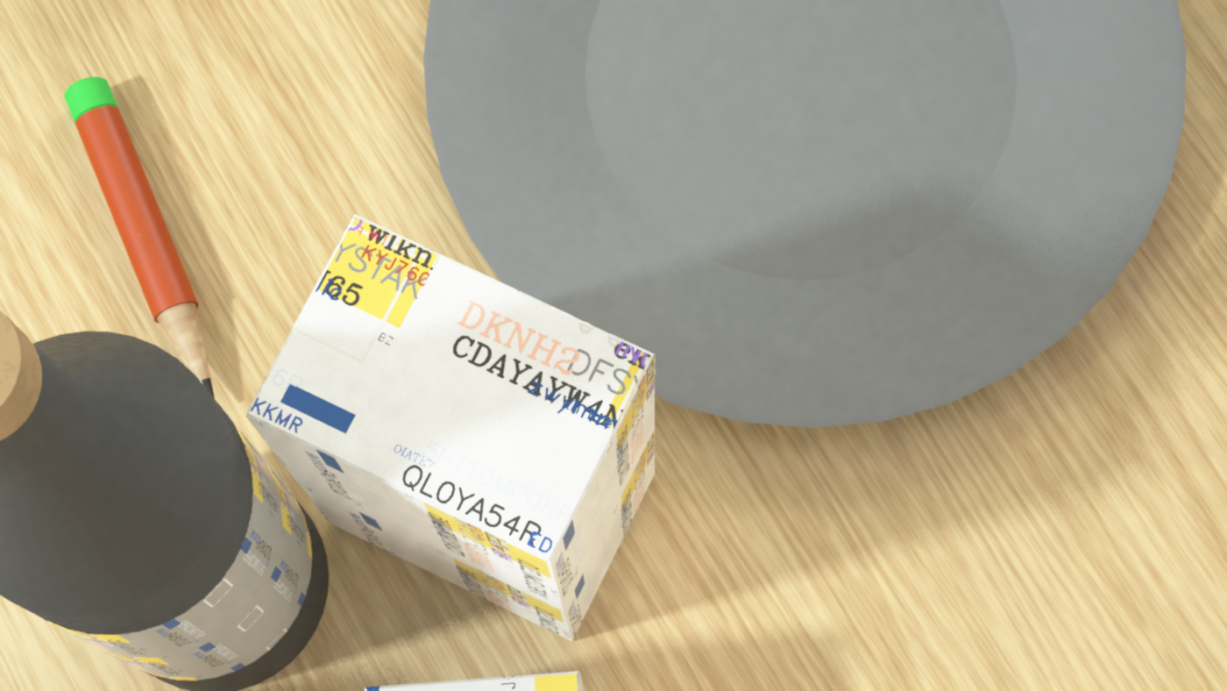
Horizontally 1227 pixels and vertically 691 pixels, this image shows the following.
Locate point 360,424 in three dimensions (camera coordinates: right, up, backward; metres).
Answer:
(-0.069, -0.022, -0.609)

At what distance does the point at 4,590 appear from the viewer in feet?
1.880

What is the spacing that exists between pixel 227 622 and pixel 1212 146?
0.388 metres

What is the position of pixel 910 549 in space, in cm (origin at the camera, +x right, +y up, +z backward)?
(10.1, -6.9, -76.3)

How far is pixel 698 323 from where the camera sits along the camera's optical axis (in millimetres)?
773

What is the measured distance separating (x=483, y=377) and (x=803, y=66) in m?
0.245

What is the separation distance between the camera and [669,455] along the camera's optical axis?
0.773 meters

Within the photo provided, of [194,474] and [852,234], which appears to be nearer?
[194,474]

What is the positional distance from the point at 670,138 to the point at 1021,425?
160 millimetres

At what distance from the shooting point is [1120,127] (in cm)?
78.4

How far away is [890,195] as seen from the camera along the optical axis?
791 millimetres

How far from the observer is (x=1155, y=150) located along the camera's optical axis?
778 mm

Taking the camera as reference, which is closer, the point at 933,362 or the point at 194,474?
the point at 194,474

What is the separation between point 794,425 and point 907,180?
103 millimetres

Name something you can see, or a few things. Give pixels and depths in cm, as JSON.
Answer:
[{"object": "marker", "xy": [138, 219], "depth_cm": 78.1}]

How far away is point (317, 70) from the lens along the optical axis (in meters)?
0.811

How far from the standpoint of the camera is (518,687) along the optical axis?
0.674m
